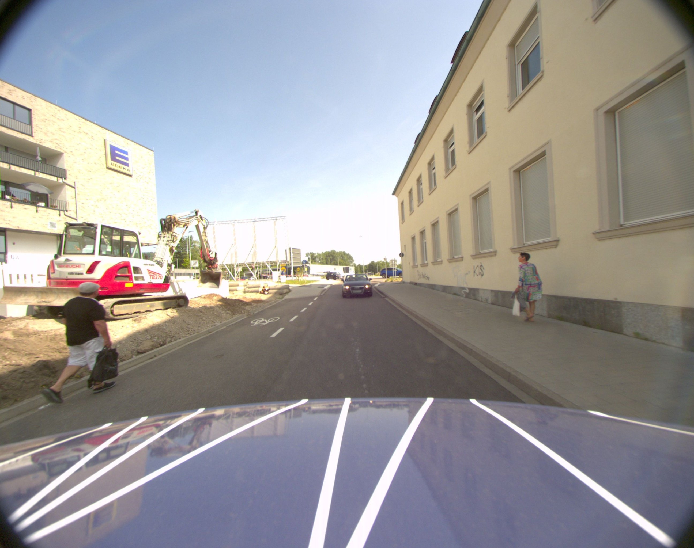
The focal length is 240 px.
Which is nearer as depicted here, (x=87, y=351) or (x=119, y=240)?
(x=87, y=351)

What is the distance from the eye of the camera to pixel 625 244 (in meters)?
4.16

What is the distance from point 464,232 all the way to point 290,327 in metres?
7.80

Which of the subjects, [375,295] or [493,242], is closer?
[493,242]

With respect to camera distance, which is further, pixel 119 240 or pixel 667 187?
pixel 119 240

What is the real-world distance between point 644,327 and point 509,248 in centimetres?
370

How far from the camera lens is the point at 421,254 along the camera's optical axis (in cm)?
1642

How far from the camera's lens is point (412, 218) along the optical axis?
18051 millimetres

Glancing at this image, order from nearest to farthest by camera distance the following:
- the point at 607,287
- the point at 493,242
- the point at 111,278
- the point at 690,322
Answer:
the point at 690,322
the point at 607,287
the point at 111,278
the point at 493,242

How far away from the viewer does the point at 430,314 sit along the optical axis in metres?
8.18

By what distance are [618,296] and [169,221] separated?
40.3 feet

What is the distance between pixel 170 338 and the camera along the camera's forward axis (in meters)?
6.40

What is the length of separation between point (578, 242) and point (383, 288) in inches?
557

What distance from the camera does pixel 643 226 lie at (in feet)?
13.4

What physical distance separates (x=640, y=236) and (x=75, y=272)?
1141 cm

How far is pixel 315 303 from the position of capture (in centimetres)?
1357

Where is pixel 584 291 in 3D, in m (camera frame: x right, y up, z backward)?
(4.82, -0.30, -4.97)

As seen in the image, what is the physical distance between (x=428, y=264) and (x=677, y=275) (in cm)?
1145

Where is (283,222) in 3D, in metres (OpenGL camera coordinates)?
(-4.86, 4.05, -18.26)

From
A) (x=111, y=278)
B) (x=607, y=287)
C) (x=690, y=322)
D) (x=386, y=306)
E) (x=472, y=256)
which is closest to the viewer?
(x=690, y=322)

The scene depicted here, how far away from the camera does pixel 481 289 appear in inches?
352

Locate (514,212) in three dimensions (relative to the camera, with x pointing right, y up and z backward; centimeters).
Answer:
(473, 182, -695)

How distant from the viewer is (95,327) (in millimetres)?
3500
